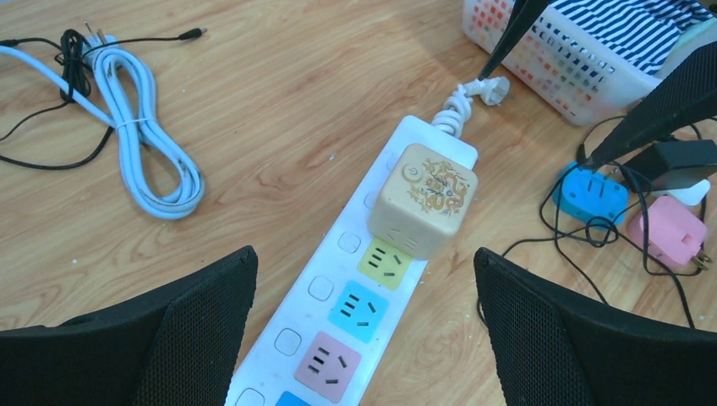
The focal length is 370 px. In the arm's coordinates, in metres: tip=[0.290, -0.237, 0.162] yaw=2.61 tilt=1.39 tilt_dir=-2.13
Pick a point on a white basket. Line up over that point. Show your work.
White basket: at (588, 82)
Spot straight below the gripper: (343, 318)
Gap right in the image: about 0.228 m
Gap up in the image: about 0.227 m
Image right, in the arm's axes = (cos(yaw), sin(yaw)) = (cos(2.61), sin(2.61)) = (-0.862, 0.507)
Image up, in the arm's axes = (-sin(yaw), cos(yaw)) = (-0.507, -0.862)
Move = gap right * image right + gap up * image up = 0.228 * (-0.862, 0.507) + 0.227 * (-0.507, -0.862) = (-0.312, -0.080) m
Target = tip + move = (0.290, -0.237) + (-0.312, -0.080) = (-0.022, -0.317) m
Distance to move = sqrt((-0.312)^2 + (-0.080)^2) = 0.322 m
Lined up to begin with (within 0.02 m)? 0.322 >= 0.02, so no
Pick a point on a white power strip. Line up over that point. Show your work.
White power strip: at (309, 364)
Spot straight below the gripper: (343, 318)
Gap right in the image: about -0.020 m
Gap up in the image: about -0.031 m
Image right, in the arm's axes = (cos(yaw), sin(yaw)) = (cos(2.61), sin(2.61)) = (-0.862, 0.507)
Image up, in the arm's axes = (-sin(yaw), cos(yaw)) = (-0.507, -0.862)
Move = gap right * image right + gap up * image up = -0.020 * (-0.862, 0.507) + (-0.031) * (-0.507, -0.862) = (0.033, 0.017) m
Target = tip + move = (0.290, -0.237) + (0.033, 0.017) = (0.323, -0.220) m
Distance to move = sqrt(0.033^2 + 0.017^2) = 0.037 m
Lined up to begin with (within 0.02 m)? 0.037 >= 0.02, so no
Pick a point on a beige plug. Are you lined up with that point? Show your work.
Beige plug: at (429, 188)
Spot straight below the gripper: (343, 318)
Gap right in the image: about 0.050 m
Gap up in the image: about 0.073 m
Image right, in the arm's axes = (cos(yaw), sin(yaw)) = (cos(2.61), sin(2.61)) = (-0.862, 0.507)
Image up, in the arm's axes = (-sin(yaw), cos(yaw)) = (-0.507, -0.862)
Move = gap right * image right + gap up * image up = 0.050 * (-0.862, 0.507) + 0.073 * (-0.507, -0.862) = (-0.080, -0.038) m
Target = tip + move = (0.290, -0.237) + (-0.080, -0.038) = (0.210, -0.275) m
Distance to move = sqrt((-0.080)^2 + (-0.038)^2) = 0.089 m
Lined up (within 0.02 m)? 0.089 >= 0.02, so no
